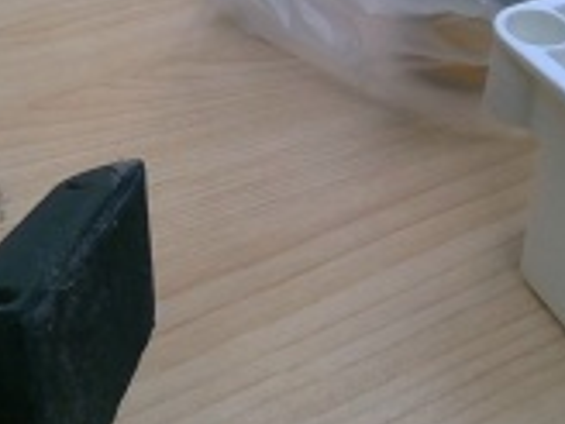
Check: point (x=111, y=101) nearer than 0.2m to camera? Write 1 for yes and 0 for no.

0

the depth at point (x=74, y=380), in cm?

7.7cm

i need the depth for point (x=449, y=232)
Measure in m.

0.236m

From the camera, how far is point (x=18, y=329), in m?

0.069m

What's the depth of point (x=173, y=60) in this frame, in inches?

11.8in

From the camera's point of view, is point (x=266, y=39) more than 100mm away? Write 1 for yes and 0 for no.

1

